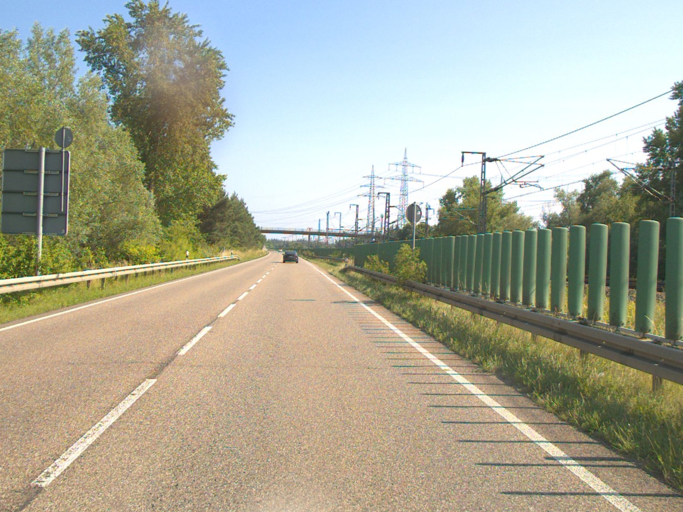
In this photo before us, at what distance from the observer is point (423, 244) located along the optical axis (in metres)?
22.3

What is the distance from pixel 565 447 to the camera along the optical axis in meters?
5.95

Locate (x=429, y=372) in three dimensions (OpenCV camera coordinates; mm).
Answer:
(1135, 1435, 9570)

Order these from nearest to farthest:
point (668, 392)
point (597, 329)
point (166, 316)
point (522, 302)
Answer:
point (668, 392)
point (597, 329)
point (522, 302)
point (166, 316)

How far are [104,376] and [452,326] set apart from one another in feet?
23.1

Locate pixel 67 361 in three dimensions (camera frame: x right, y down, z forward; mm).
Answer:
(-3677, 1353, 9757)

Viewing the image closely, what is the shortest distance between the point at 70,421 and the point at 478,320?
992 cm

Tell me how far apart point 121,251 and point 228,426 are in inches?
1474

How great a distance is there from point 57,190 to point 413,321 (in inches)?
486

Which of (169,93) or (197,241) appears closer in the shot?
(169,93)

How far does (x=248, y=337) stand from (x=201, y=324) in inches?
96.0

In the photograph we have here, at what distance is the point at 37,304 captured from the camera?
1918cm

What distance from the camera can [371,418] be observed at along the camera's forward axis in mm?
6843

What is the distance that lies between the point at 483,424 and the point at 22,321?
11.5 m

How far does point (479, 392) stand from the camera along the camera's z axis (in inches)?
326

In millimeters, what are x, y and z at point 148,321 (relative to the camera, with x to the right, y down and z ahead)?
(-4069, 1330, 15359)

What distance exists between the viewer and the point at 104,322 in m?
15.2

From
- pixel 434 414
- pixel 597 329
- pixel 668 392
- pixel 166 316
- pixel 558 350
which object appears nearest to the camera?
pixel 434 414

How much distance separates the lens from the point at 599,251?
9.66 metres

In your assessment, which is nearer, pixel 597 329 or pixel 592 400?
pixel 592 400

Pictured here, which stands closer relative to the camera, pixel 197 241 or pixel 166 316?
pixel 166 316

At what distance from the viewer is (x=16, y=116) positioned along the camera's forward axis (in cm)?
2971

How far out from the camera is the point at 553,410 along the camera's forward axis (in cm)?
742
